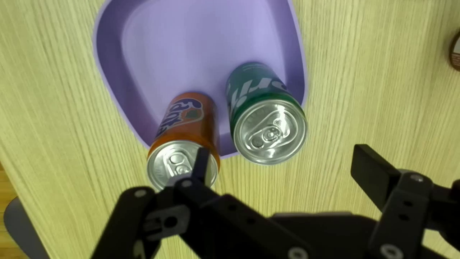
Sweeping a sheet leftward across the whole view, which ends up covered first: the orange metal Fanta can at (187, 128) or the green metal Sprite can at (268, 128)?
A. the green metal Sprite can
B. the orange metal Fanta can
A
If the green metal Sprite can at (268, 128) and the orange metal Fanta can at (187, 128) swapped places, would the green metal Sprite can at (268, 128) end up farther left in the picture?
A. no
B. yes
B
